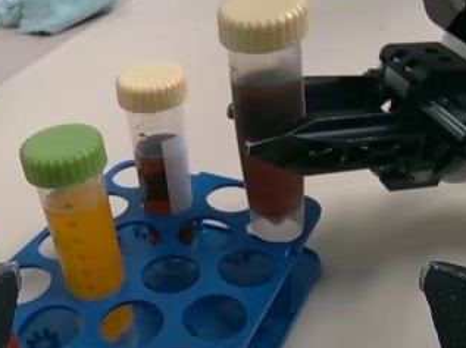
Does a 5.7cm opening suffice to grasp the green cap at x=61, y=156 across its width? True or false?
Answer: true
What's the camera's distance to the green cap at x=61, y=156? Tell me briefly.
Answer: Close to 22.2cm.
